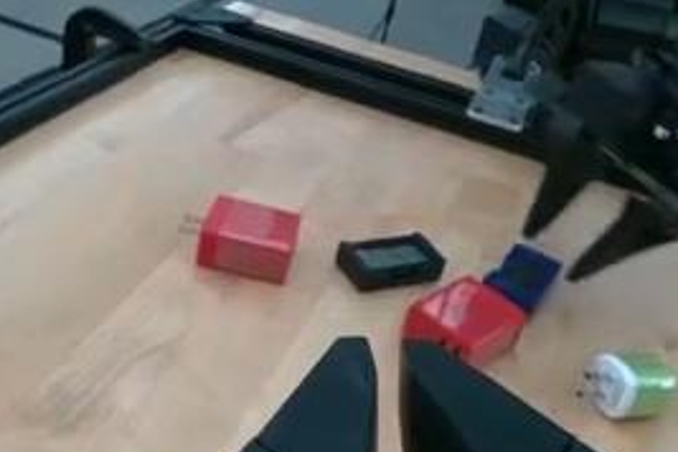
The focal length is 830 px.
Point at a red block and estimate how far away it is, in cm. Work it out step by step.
Location: (465, 316)
Endpoints: (420, 300), (516, 339)
Span in the image = √((516 - 420)² + (339 - 300)²) = 104 px
Actual span ≈ 6.0 cm
Depth = focal length × actual span / span in the image = 830 × 6.0 / 104 = 47.9 cm
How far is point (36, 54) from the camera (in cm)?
279.0
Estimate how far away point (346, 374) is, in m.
0.092
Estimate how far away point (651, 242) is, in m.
0.516
